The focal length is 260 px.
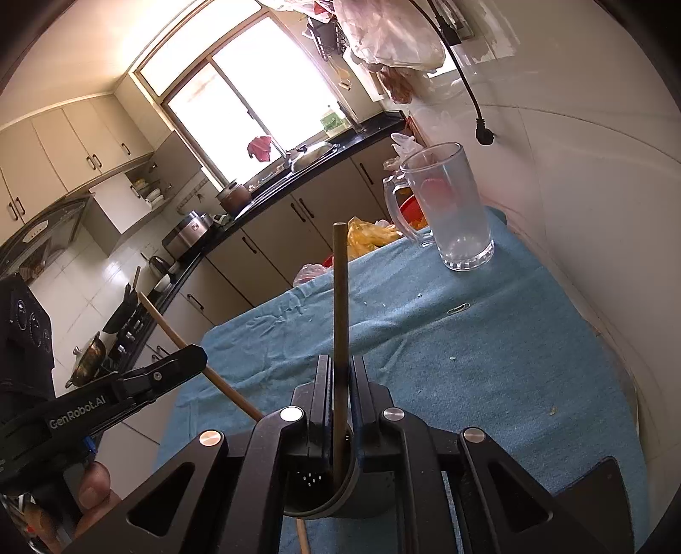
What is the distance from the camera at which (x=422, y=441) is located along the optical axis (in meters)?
0.063

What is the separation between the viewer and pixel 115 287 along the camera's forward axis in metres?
1.320

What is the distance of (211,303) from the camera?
1.468 m

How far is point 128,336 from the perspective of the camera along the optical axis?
1.004 meters

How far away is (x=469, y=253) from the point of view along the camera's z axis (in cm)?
30.1

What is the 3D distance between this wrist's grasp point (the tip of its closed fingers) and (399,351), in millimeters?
171

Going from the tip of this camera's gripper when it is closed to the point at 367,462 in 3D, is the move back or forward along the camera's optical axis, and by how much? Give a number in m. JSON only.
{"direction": "back", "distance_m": 0.066}

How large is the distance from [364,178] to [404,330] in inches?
44.18

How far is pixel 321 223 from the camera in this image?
4.594ft

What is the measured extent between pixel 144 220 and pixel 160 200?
25.1cm

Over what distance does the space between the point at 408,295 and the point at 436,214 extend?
4.47 inches

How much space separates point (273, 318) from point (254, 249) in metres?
1.135

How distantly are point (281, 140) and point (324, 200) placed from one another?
2.573 ft

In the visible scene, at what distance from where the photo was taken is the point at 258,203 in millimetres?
1397

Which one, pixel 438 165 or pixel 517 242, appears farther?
pixel 517 242

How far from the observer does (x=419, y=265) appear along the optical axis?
0.371 metres

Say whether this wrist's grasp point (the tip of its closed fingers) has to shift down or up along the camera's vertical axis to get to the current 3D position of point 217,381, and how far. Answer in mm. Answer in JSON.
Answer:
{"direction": "down", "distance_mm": 21}

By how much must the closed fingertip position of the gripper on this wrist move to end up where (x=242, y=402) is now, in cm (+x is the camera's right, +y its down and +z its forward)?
(-6.4, 3.6, 3.0)

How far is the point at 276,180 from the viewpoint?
172.9cm

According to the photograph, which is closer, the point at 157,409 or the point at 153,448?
the point at 153,448

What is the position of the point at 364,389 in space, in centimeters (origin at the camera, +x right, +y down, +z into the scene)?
(1.1, 3.5, 9.3)

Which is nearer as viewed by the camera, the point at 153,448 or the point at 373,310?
the point at 373,310

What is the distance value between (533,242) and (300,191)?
1130 millimetres

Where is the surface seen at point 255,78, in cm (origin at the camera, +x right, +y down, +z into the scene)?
(-57.2, -154.4, 132.6)

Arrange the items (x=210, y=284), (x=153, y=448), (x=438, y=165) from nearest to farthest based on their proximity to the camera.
(x=438, y=165)
(x=153, y=448)
(x=210, y=284)

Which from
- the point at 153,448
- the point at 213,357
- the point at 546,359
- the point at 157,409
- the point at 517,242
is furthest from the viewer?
the point at 157,409

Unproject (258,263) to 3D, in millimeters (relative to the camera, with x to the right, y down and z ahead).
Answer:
(-483, -195, 1576)
